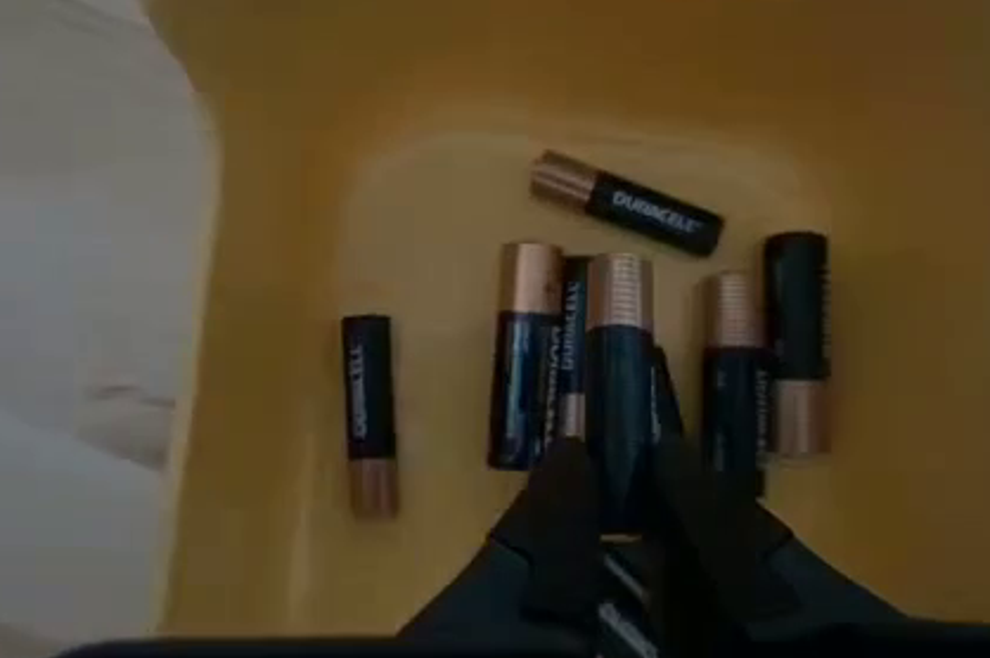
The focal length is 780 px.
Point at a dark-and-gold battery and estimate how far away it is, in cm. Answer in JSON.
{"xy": [531, 259], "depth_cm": 16.7}
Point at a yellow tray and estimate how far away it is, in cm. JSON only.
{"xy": [915, 105], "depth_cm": 14.4}
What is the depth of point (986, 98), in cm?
13.1
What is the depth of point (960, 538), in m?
0.139
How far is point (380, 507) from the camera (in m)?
0.165
